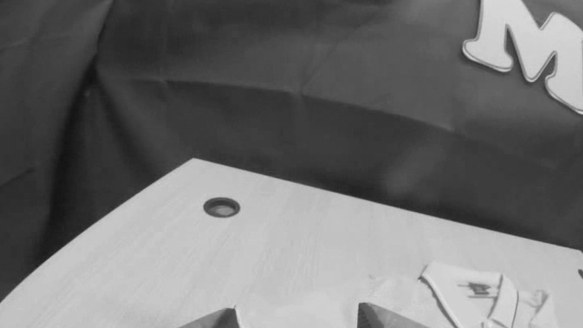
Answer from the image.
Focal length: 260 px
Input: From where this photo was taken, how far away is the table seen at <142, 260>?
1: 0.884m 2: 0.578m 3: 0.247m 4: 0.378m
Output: 3
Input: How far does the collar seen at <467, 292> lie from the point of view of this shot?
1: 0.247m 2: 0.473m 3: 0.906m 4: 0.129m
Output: 1
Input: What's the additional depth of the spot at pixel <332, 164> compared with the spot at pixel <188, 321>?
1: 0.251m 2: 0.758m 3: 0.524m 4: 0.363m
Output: 4
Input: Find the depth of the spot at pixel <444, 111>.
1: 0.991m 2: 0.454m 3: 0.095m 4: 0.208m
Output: 2
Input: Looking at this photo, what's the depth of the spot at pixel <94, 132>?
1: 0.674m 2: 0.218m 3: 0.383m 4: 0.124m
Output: 1
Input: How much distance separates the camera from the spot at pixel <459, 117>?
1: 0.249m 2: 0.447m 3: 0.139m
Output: 2
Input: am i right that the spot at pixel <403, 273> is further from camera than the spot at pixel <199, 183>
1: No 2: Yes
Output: 1
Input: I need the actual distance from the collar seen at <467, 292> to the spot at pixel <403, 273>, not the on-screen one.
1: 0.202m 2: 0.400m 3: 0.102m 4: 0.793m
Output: 3
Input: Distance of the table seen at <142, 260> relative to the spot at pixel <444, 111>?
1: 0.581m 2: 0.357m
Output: 1
